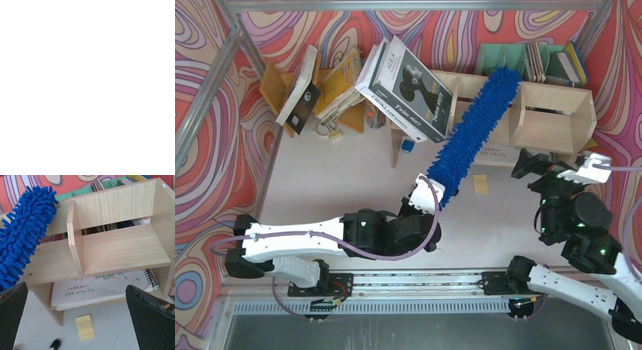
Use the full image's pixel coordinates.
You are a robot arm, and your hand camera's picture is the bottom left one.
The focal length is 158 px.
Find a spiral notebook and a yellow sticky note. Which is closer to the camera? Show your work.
Spiral notebook: pixel (106, 287), depth ~ 44.5 cm
Yellow sticky note: pixel (85, 327), depth ~ 51.9 cm
Comparison: 44.5 < 51.9
Answer: spiral notebook
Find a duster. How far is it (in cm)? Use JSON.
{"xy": [11, 259], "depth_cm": 24.9}
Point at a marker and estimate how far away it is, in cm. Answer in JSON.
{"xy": [51, 348], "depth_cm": 48.7}
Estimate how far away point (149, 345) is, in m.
0.102
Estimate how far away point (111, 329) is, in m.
0.499
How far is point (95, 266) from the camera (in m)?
0.355
